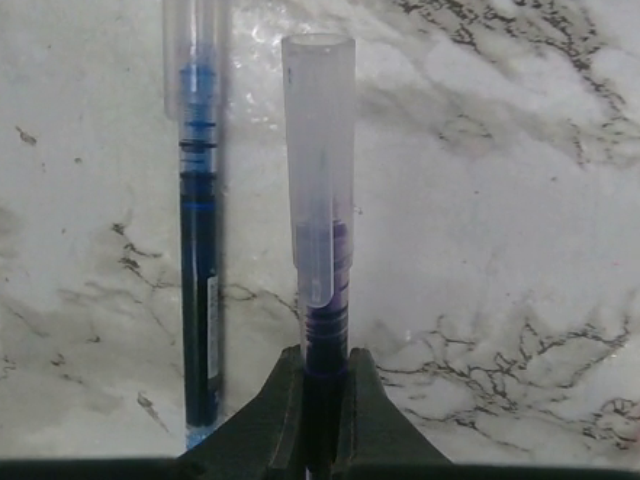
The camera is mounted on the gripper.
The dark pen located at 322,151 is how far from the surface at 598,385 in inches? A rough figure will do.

roughly 4 in

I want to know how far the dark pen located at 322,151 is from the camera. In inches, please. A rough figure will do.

6 in.

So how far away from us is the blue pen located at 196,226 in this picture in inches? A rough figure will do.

6 in or so.

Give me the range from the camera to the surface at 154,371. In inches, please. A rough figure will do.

7 in from the camera.

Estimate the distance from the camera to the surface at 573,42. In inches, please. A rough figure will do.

That's 6 in.

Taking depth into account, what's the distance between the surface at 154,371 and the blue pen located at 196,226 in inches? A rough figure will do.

Looks like 2 in.

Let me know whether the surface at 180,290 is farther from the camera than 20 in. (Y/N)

N

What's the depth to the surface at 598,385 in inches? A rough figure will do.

6 in from the camera.

